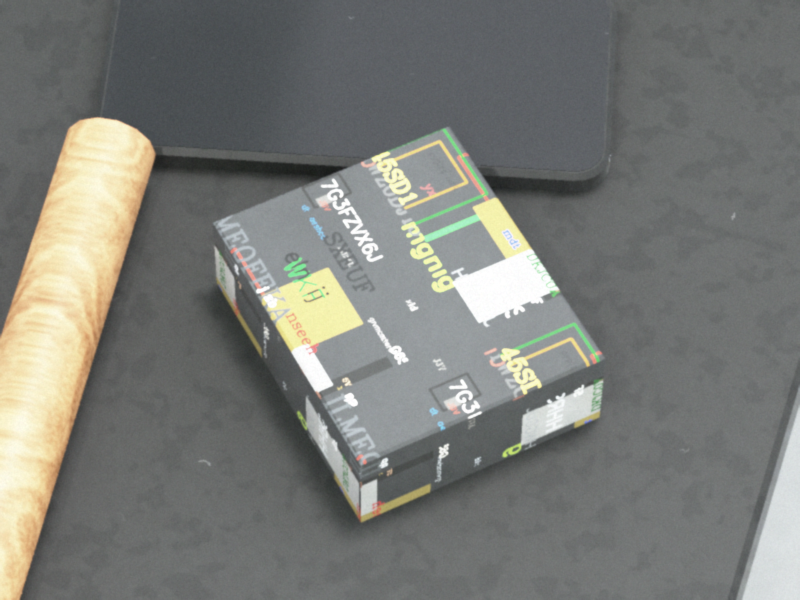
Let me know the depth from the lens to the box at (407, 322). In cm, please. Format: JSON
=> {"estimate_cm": 85.9}
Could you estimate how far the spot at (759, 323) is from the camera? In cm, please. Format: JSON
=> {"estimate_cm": 89.4}
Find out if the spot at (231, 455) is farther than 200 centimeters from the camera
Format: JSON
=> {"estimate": false}
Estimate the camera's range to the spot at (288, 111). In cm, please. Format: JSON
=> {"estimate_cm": 92.4}
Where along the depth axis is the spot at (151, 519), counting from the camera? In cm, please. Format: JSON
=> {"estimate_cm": 85.8}
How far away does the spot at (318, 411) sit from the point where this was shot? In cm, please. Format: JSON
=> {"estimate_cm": 85.2}
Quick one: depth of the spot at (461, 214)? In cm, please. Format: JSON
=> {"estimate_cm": 87.9}
